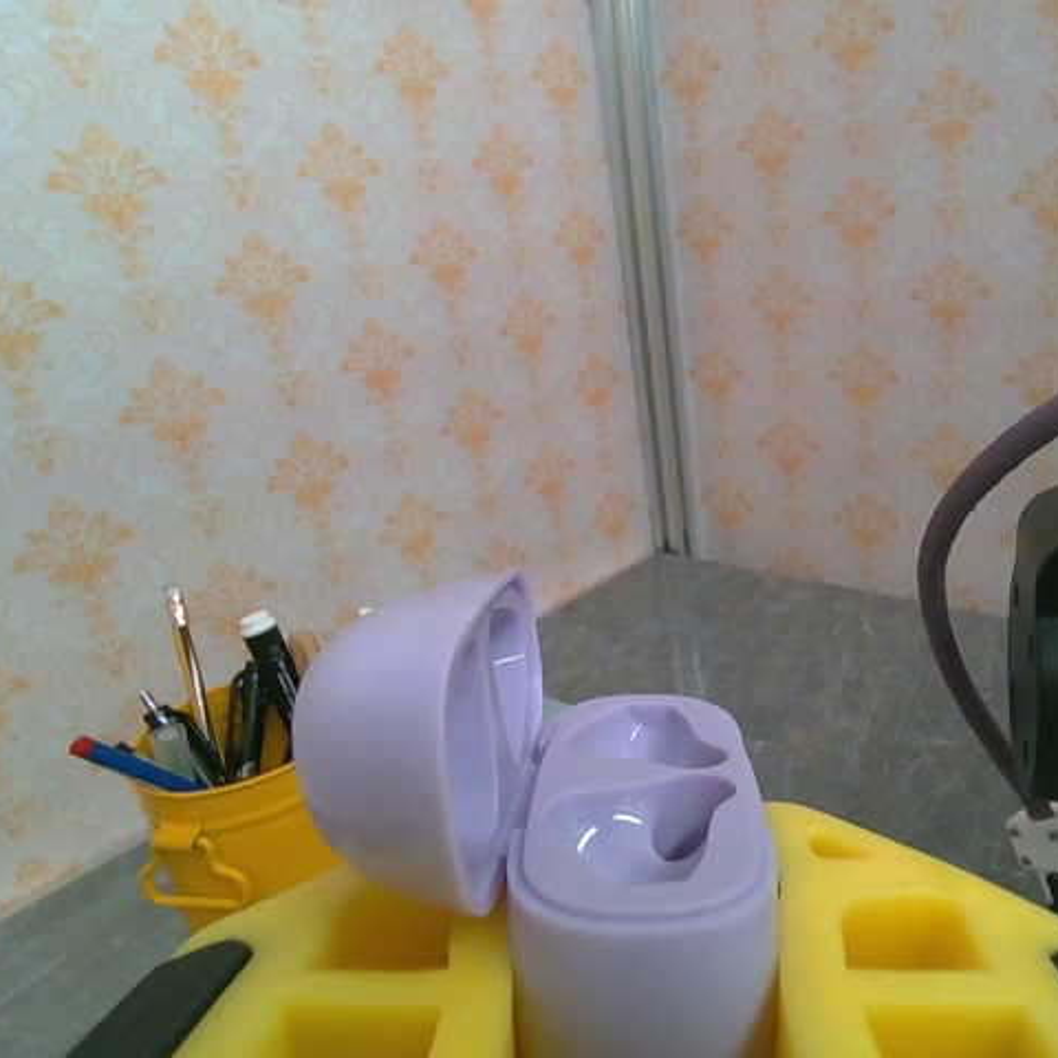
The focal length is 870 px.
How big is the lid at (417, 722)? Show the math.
Physical size ≈ 2.4 cm
Edge pixels: (417, 596), (417, 898)
Size in the image = 898 − 596 = 302 px
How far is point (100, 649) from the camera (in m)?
0.489
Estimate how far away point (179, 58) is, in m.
0.480
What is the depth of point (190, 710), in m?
0.378
